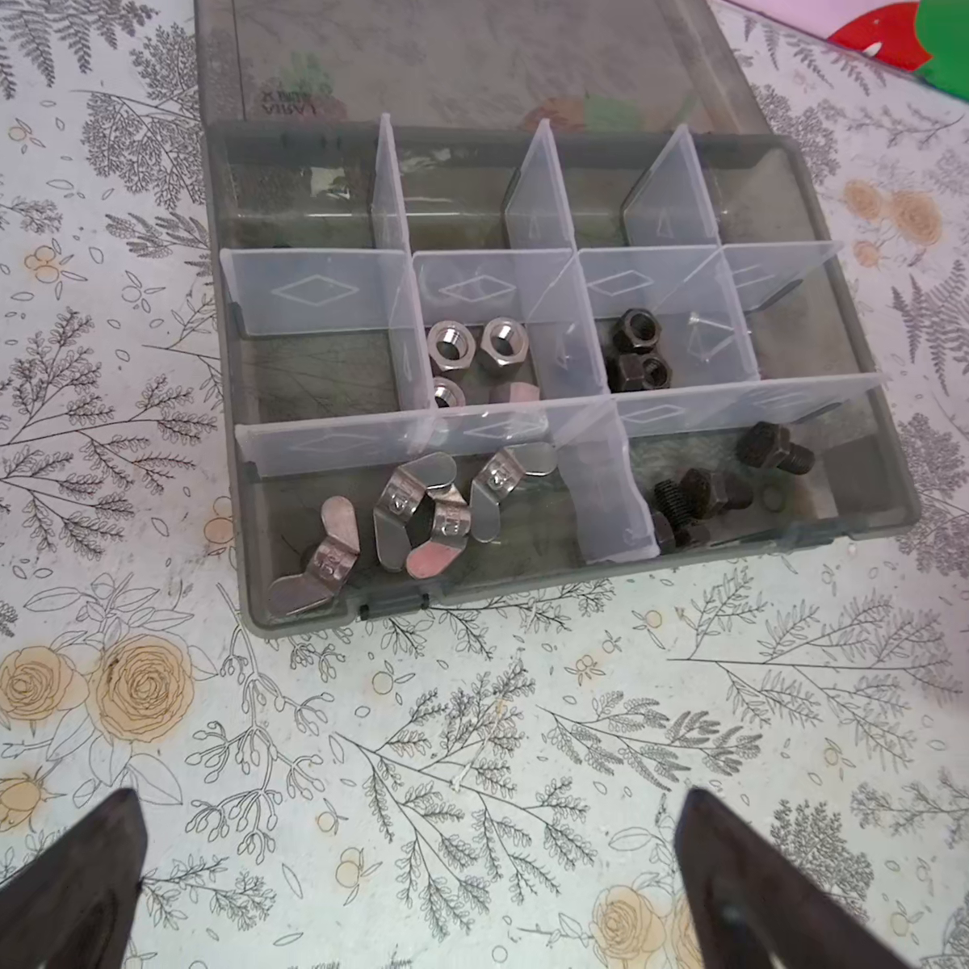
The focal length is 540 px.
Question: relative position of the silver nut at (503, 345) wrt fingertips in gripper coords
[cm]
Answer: 4.3 centimetres to the right / 3.0 centimetres up / 21.6 centimetres forward

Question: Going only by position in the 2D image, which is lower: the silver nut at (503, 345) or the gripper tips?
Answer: the gripper tips

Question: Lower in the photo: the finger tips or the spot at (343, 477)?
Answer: the finger tips

